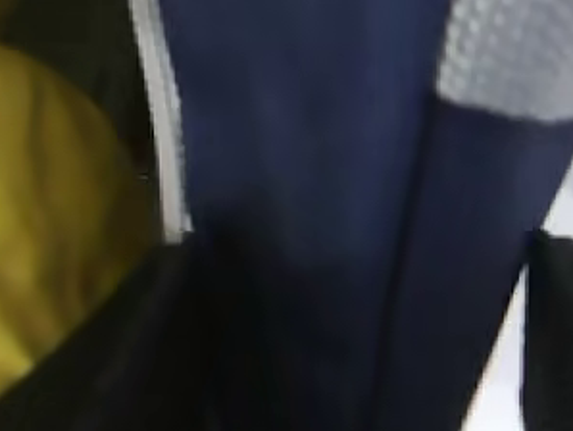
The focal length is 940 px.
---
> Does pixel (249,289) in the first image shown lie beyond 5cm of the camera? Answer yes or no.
Yes
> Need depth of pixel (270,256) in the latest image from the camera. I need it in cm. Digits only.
11.6
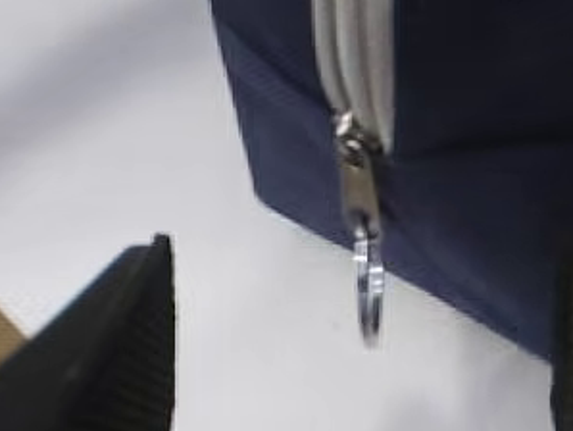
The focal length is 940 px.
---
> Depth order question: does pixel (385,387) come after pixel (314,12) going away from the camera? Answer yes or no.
Yes
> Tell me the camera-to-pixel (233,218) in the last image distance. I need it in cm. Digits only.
29.6
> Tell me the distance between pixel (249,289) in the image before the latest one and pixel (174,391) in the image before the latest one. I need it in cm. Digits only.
1.6
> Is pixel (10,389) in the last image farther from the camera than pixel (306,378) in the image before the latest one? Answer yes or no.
No
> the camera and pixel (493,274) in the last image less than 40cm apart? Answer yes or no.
Yes
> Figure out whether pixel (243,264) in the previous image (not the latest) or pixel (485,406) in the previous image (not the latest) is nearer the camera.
pixel (243,264) in the previous image (not the latest)
